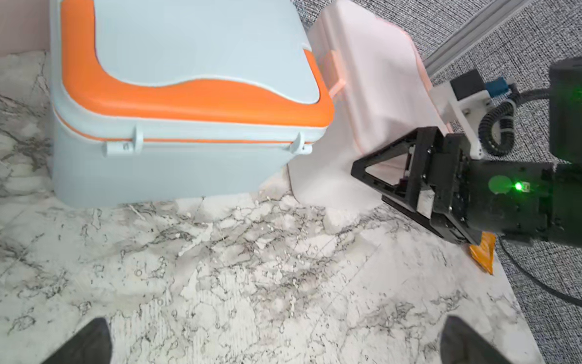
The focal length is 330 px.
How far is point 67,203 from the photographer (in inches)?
10.58

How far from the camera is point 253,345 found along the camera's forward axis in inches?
12.86

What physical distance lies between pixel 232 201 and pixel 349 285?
0.176 meters

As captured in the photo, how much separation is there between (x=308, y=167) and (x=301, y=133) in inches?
5.31

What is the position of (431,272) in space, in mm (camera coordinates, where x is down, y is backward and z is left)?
(125, -531, -211)

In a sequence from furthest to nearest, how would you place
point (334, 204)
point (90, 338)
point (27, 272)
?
1. point (334, 204)
2. point (27, 272)
3. point (90, 338)

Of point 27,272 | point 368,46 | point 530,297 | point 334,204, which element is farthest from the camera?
point 530,297

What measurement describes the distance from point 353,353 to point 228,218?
0.646ft

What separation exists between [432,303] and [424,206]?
246 mm

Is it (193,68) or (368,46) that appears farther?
(368,46)

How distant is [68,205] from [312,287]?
26.1 cm

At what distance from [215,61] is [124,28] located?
6.2 centimetres

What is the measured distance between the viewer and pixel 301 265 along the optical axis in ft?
1.292

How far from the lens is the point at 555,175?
0.243 metres

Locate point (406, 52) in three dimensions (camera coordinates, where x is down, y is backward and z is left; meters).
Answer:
(-0.161, -0.431, -0.151)

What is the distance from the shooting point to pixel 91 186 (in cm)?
24.3

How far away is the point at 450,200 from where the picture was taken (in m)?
0.282

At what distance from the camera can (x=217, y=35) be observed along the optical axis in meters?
0.238

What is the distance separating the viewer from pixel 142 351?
271mm

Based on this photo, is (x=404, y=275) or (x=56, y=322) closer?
(x=56, y=322)

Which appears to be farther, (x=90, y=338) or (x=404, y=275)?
(x=404, y=275)

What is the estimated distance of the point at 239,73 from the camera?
236 millimetres

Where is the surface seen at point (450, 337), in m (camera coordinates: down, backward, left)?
(0.038, -0.096, -0.042)
